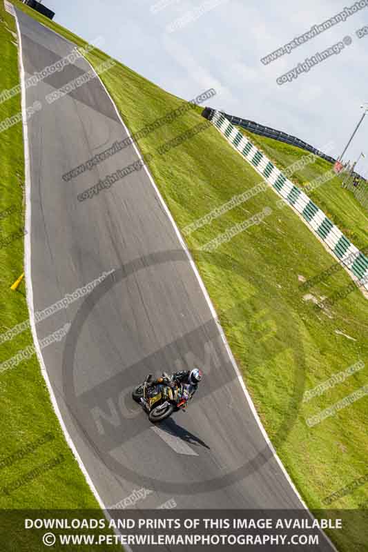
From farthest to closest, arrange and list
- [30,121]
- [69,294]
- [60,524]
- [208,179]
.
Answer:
[208,179], [30,121], [69,294], [60,524]

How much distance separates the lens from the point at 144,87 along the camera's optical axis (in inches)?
2154

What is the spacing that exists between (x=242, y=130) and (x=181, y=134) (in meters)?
15.8

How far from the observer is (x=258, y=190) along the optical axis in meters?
42.3

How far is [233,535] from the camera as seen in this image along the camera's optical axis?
1315 centimetres

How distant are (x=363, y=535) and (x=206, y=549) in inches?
245

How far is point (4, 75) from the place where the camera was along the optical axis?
3197 centimetres

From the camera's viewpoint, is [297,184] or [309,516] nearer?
[309,516]

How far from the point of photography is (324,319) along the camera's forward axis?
2867 centimetres

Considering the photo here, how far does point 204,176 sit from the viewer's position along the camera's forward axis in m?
38.3

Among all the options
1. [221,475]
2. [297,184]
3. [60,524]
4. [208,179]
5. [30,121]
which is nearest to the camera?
[60,524]

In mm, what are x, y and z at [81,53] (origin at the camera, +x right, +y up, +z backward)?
(-8731, 18898, -52719)

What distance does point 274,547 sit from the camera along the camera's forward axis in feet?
44.8

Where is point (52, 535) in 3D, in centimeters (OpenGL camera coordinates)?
(-220, -435, -1043)

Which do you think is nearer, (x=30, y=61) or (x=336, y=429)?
(x=336, y=429)

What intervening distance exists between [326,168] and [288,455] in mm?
64146

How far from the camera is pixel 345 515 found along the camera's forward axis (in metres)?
17.1

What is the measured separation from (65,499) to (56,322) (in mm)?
5760

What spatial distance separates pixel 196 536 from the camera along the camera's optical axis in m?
12.4

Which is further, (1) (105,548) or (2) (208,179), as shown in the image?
(2) (208,179)

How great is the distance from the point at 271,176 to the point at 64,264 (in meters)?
29.6

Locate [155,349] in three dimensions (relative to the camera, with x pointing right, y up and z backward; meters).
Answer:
(-0.82, -2.13, -18.02)

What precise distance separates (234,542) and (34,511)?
15.0 feet
